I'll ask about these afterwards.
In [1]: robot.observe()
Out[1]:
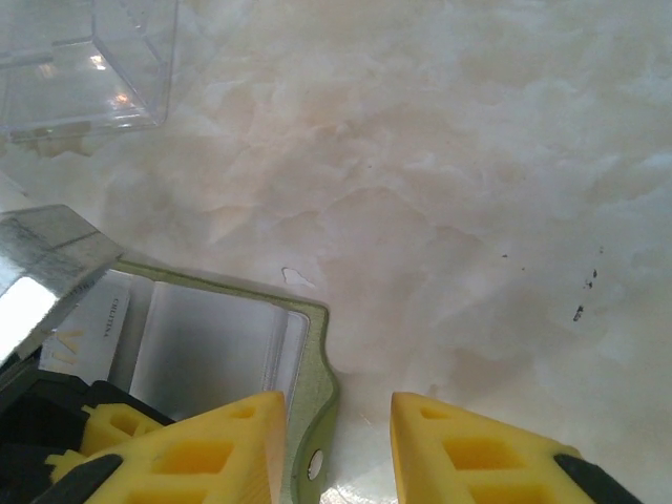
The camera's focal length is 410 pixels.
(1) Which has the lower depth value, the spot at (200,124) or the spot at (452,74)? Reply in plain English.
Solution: The nearer one is the spot at (452,74).
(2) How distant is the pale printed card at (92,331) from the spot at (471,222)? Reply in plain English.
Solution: Looks like 17.7 centimeters.
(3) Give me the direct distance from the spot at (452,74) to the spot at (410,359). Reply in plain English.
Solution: Approximately 12.3 centimeters.
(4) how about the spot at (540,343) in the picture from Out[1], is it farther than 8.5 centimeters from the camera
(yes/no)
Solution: yes
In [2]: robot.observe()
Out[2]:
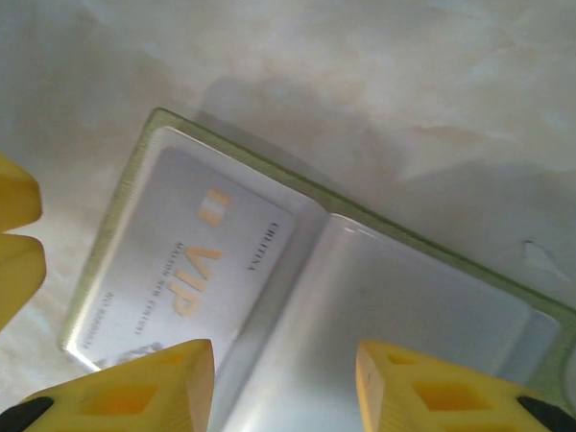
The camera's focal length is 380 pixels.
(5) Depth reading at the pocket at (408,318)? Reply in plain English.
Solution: The camera is 11.5 centimeters from the pocket at (408,318).
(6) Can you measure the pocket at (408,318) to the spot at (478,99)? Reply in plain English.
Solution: Approximately 7.3 centimeters.
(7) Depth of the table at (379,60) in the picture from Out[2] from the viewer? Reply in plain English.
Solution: Somewhere near 12.8 centimeters.
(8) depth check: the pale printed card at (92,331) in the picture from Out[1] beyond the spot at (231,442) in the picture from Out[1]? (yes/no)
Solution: yes
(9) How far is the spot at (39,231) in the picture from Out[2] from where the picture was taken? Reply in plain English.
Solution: Looks like 16.2 centimeters.
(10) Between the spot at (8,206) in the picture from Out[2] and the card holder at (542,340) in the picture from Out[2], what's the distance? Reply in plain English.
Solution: Roughly 16.0 centimeters in a straight line.
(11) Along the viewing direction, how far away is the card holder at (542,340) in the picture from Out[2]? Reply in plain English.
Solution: Maybe 11.4 centimeters.
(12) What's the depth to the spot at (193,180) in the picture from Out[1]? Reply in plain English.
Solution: The spot at (193,180) in the picture from Out[1] sits about 20.3 centimeters away.
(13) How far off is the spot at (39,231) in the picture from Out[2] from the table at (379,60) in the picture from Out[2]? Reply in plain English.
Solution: Best guess: 15.5 centimeters.
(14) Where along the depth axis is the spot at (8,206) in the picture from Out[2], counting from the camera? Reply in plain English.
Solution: The spot at (8,206) in the picture from Out[2] sits about 10.3 centimeters away.
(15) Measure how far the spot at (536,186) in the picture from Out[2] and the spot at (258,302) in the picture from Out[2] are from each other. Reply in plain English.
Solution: Roughly 9.5 centimeters.
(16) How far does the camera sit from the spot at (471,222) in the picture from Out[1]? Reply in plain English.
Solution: The depth is 16.7 centimeters.
